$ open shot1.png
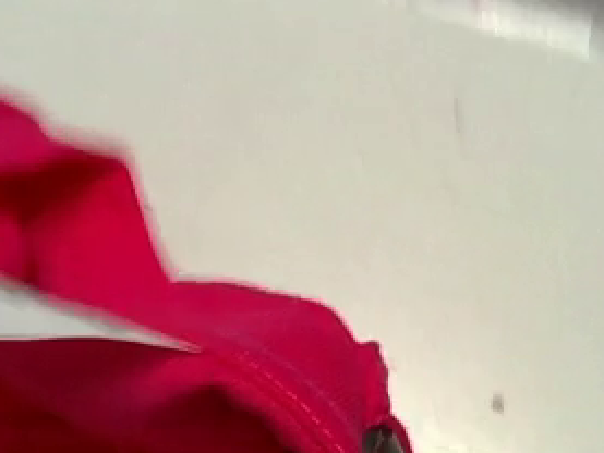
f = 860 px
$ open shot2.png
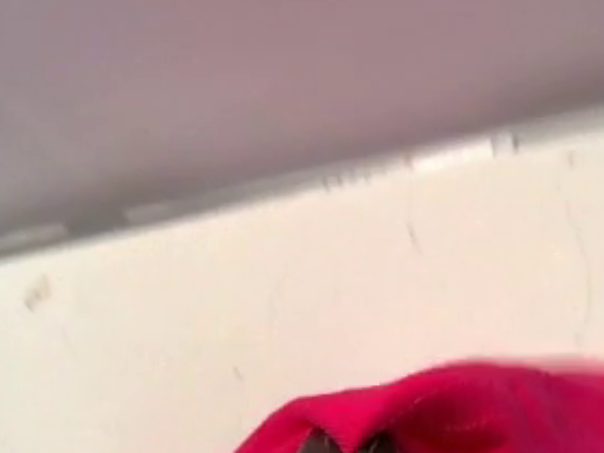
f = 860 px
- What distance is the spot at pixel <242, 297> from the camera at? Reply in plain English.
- 71.1 cm.
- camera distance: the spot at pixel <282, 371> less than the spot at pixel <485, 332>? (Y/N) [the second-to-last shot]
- Y
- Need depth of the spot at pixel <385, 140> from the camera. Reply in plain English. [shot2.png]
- 74.1 cm.
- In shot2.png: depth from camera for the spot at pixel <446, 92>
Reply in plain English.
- The camera is 68.9 cm from the spot at pixel <446, 92>.
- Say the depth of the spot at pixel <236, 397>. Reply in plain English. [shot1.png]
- Somewhere near 13.0 cm.
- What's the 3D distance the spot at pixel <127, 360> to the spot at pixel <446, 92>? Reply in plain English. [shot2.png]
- Somewhere around 34.3 cm.
